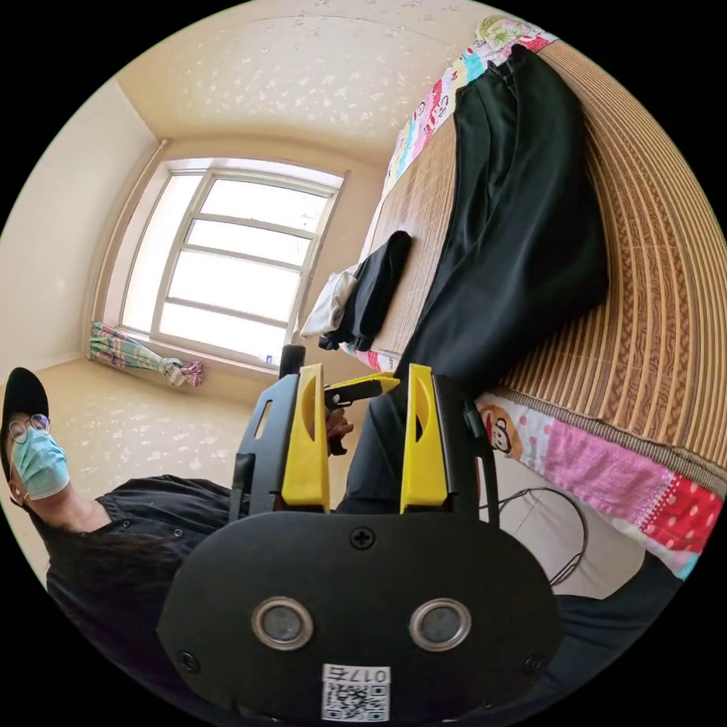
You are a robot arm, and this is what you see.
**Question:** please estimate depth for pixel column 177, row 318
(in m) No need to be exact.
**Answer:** approx. 1.7 m

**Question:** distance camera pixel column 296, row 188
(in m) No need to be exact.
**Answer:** approx. 1.8 m

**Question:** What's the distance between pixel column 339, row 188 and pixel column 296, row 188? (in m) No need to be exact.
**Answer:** approx. 0.5 m

